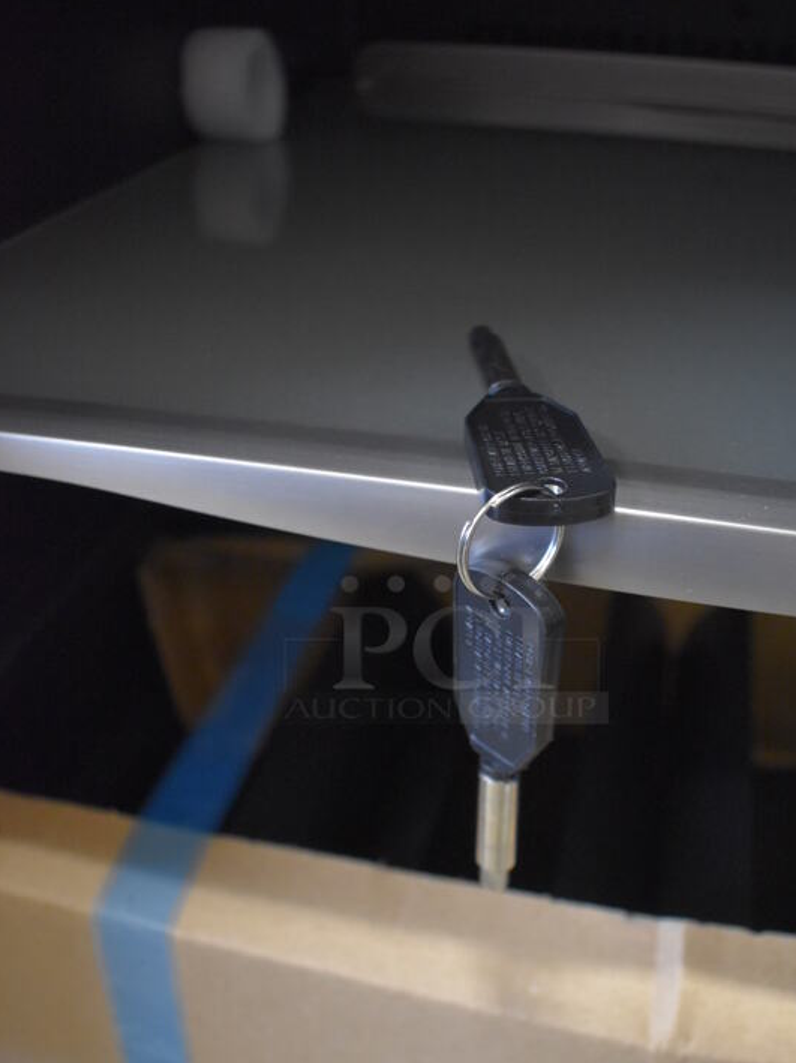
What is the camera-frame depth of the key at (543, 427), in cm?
21.2
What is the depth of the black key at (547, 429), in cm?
21.2
